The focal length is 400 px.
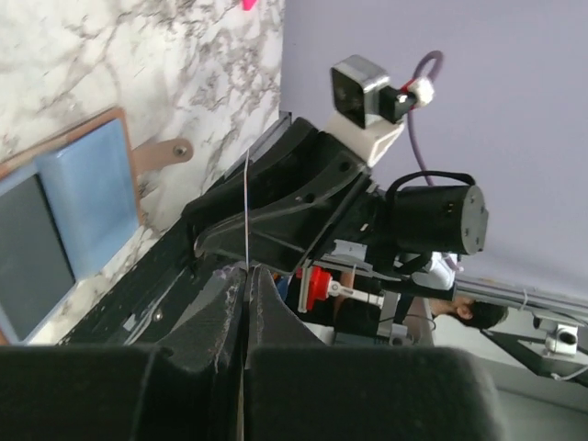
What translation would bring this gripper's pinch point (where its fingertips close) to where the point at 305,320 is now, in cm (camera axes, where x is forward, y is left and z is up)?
(150.8, -6.1, -39.4)

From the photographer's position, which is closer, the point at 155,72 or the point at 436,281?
the point at 155,72

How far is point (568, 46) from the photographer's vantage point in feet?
1.96

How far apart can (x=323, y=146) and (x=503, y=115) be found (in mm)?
488

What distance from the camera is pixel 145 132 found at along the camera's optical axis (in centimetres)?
32.7

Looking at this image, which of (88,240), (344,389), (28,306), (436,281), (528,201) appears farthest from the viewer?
(528,201)

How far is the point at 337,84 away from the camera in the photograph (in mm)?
300

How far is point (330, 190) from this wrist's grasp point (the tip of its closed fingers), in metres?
0.14

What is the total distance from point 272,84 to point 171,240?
0.35m

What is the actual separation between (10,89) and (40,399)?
0.23 metres

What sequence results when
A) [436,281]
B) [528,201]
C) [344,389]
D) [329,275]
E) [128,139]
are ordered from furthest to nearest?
[329,275] > [528,201] > [436,281] > [128,139] > [344,389]

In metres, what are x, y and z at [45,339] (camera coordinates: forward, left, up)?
(0.257, 0.169, -0.081)

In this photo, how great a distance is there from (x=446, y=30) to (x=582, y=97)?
22.9 centimetres

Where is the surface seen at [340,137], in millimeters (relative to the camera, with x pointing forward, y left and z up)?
(316, -36, 65)

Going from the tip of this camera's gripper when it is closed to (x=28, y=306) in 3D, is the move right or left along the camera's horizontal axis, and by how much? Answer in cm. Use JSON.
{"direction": "left", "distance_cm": 13.9}

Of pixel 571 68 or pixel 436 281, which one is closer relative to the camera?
pixel 436 281

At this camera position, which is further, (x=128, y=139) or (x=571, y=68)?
(x=571, y=68)

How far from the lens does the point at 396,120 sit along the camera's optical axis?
0.29m

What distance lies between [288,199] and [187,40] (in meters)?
0.20

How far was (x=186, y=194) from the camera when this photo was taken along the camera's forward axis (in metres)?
0.42

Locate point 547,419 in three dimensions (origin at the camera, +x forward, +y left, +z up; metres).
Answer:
(2.626, -1.628, -1.283)

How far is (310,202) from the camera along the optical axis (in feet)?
0.91

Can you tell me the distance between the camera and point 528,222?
74.5 cm

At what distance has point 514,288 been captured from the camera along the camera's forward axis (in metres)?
0.80

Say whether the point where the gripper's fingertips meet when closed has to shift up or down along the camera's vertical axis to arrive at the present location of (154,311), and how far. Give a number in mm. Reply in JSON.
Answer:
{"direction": "down", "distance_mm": 73}

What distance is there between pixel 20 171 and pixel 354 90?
8.54 inches

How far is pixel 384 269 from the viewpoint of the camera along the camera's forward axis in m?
0.41
